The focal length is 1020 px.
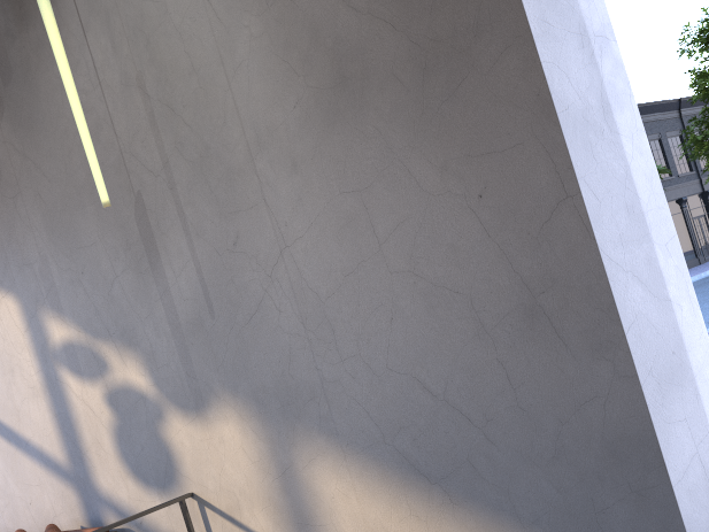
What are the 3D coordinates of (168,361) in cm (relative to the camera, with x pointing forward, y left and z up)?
(551, 101, -52)

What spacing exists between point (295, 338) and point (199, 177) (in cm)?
95

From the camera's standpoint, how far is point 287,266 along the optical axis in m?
4.62

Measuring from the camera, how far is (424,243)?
398 cm

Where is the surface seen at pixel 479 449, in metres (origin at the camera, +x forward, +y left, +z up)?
(3.96, -0.49, -0.72)

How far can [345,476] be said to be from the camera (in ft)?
15.1

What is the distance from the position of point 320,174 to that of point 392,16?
0.77 m

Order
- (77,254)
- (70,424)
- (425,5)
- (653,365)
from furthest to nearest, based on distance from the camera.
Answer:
1. (70,424)
2. (77,254)
3. (425,5)
4. (653,365)

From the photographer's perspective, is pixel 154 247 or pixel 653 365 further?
pixel 154 247

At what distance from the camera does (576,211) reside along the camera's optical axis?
3.44 meters

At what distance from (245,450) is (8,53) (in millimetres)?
2833

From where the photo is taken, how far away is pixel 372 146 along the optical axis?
408 cm

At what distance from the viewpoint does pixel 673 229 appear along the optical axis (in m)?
3.73

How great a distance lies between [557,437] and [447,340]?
0.59 metres

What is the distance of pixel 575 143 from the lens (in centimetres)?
346

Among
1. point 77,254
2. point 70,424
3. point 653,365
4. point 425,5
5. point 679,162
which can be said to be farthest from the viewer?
point 679,162

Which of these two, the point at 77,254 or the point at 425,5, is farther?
the point at 77,254

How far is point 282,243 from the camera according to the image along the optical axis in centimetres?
461

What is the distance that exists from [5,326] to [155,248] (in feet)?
6.92

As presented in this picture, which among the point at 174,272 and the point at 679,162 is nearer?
the point at 174,272

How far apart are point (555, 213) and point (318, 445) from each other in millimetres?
1782

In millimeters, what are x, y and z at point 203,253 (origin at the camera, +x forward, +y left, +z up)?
(5074, 746, 61)

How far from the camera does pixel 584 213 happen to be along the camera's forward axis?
3.42 m
